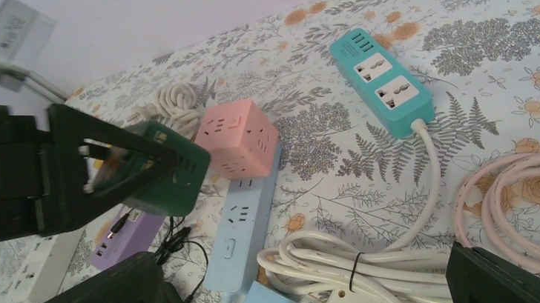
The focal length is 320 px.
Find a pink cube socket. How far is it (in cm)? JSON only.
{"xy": [236, 135], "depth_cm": 30.0}
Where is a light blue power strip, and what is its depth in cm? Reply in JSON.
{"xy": [239, 242], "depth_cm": 30.6}
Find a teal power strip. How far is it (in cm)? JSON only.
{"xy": [396, 97], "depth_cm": 31.6}
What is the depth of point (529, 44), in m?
0.321
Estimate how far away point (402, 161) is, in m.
0.312
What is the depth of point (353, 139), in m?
0.350
